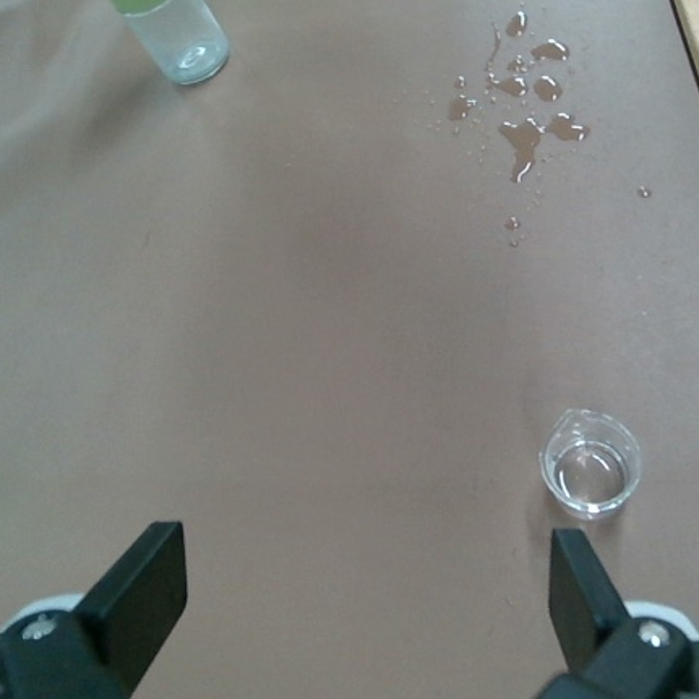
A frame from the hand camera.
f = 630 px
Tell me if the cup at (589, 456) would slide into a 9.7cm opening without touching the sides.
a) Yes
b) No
a
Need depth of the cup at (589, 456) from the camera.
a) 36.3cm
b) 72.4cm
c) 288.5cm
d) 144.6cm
a
